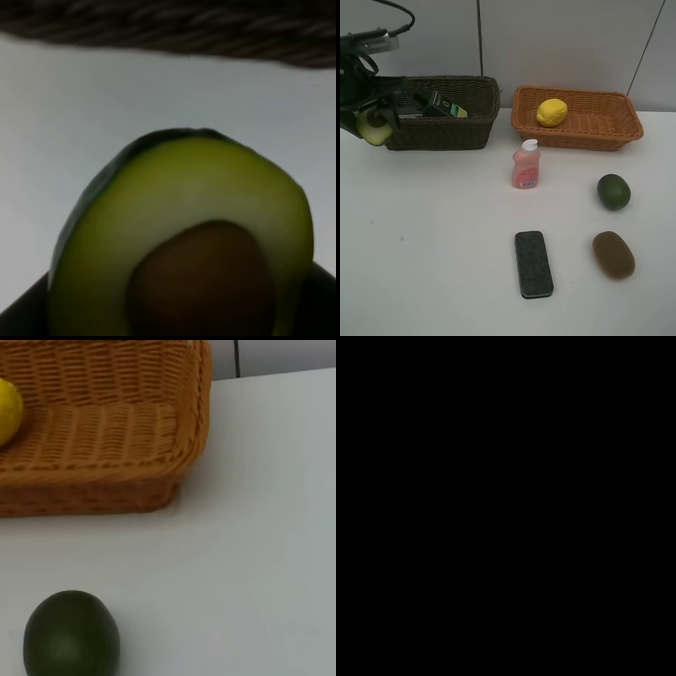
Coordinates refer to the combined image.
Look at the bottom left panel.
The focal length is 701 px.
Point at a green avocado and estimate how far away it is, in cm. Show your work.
Pixel: (73, 644)
Endpoints: (22, 647), (119, 647)
Apparent size = 119 − 22 = 97 px
True size ≈ 5.7 cm
Distance from the camera = focal length × true size ÷ apparent size = 701 × 5.7 ÷ 97 = 41.2 cm
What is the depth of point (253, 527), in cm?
53.0
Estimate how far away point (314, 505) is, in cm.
54.1
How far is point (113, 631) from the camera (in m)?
0.44
